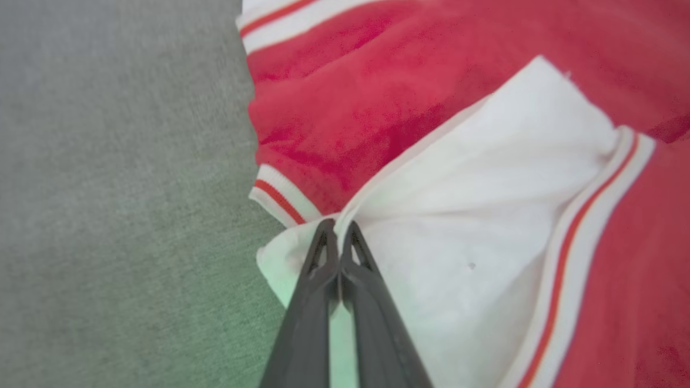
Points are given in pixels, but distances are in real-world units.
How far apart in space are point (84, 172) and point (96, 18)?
10.0cm

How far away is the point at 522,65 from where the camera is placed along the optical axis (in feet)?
0.527

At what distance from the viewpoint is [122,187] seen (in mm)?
147

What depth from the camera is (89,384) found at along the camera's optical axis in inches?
5.22

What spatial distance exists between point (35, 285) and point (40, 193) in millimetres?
50

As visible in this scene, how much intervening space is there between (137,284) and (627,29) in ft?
1.020

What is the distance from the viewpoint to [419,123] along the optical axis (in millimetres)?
147

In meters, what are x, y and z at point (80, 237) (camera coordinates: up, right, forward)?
(-0.023, -0.138, 0.144)

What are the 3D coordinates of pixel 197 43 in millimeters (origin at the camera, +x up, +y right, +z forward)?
(89, -87, 162)

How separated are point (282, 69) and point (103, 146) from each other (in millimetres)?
108

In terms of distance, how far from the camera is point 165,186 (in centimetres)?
14.6

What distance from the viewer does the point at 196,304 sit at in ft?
0.447

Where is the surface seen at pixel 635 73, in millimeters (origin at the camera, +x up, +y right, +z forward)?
(72, 174, 163)

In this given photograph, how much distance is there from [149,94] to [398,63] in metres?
0.141

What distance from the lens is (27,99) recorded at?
0.531 feet

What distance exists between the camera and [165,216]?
144mm

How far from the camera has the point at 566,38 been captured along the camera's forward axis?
0.167m

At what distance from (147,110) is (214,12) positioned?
7.3 cm
